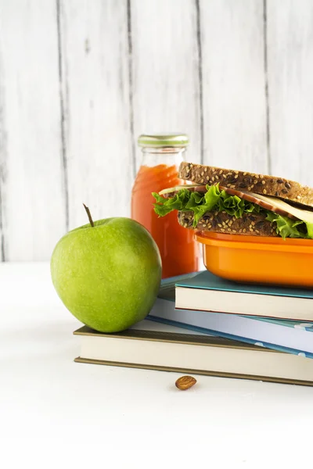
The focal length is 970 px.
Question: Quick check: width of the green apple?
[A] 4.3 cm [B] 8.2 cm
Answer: [B] 8.2 cm

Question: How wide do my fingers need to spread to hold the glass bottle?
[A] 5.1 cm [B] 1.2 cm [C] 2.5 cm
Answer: [A] 5.1 cm

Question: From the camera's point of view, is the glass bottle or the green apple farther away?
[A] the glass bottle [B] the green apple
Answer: [A] the glass bottle

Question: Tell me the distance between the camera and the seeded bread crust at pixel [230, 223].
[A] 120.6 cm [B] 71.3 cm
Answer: [B] 71.3 cm

